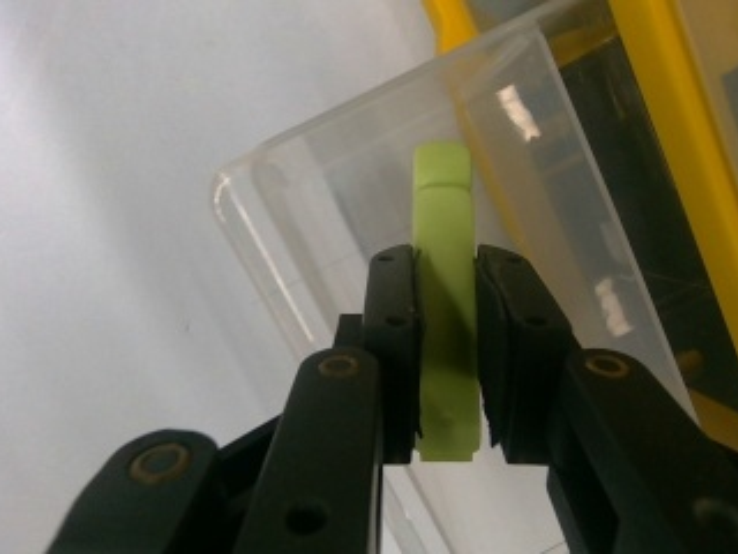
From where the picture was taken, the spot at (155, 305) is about 208 mm away.
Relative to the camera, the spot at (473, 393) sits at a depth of 96 mm.
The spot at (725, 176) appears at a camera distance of 93 mm.
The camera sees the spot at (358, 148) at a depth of 196 mm.
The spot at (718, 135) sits 90 mm from the camera.
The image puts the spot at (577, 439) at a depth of 70 mm.
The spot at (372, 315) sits 83 mm from the camera.
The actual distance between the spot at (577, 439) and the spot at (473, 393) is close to 28 mm.
